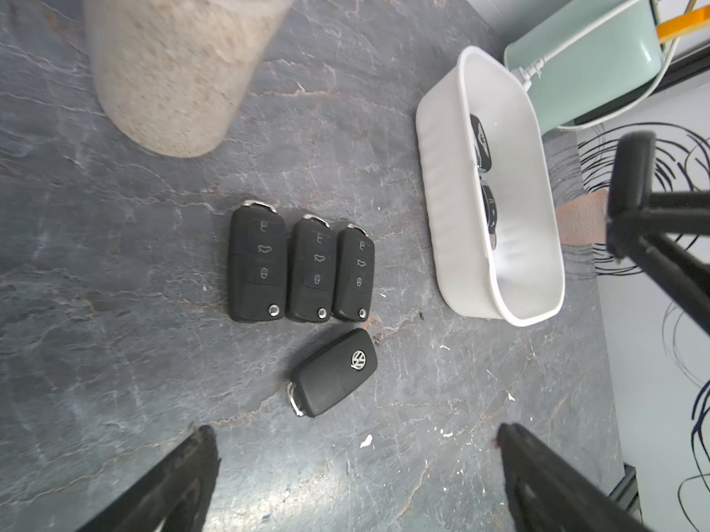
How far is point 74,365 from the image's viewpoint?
13.3 cm

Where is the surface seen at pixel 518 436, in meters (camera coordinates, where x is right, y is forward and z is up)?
(0.047, 0.084, -0.046)

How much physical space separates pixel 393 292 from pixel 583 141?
0.770 m

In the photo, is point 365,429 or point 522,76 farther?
point 522,76

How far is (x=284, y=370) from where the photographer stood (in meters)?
0.190

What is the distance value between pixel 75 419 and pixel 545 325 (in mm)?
512

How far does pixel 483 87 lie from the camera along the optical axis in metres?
0.325

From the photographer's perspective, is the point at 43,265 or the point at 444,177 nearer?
the point at 43,265

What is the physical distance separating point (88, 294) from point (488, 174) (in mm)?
407

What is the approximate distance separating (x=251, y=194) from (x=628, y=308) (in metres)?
0.788

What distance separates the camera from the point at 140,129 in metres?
0.146

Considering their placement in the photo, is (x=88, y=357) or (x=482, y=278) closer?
(x=88, y=357)

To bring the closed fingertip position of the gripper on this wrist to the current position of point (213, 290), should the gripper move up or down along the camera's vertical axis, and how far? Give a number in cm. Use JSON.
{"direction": "up", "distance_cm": 3.8}

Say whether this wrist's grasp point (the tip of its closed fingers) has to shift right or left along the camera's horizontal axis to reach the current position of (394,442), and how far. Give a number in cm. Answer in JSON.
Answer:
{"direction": "right", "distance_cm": 3.1}

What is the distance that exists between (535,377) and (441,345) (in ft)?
0.675

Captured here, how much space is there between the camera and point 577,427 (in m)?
0.460

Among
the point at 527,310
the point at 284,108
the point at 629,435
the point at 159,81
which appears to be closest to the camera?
the point at 159,81

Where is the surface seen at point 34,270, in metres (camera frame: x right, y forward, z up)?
(-0.138, 0.130, -0.002)

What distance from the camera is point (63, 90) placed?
0.476 feet

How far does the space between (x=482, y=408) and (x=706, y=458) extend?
1.841ft

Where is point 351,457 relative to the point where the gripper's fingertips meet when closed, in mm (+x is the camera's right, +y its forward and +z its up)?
(-3, 115, -75)

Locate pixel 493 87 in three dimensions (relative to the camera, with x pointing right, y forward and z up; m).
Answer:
(0.153, 0.328, 0.184)

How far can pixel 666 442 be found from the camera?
0.558 metres

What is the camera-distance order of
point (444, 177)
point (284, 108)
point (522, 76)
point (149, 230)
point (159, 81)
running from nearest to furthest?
point (159, 81) < point (149, 230) < point (284, 108) < point (444, 177) < point (522, 76)

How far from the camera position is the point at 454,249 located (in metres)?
0.265

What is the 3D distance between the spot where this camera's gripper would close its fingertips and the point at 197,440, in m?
0.047

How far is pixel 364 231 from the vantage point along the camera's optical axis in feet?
0.774
